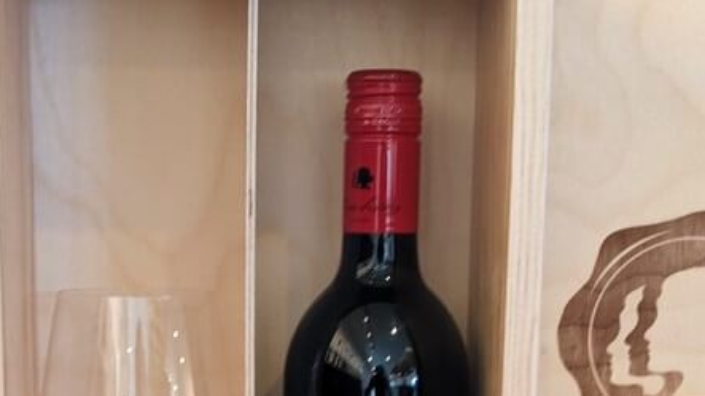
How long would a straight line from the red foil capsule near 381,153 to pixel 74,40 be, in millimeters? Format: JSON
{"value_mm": 152}
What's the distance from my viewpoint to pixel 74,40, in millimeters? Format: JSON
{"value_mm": 771}
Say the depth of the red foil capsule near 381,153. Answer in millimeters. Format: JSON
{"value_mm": 704}
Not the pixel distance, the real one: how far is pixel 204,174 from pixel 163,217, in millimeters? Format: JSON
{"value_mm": 25}
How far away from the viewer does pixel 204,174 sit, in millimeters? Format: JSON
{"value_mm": 785}
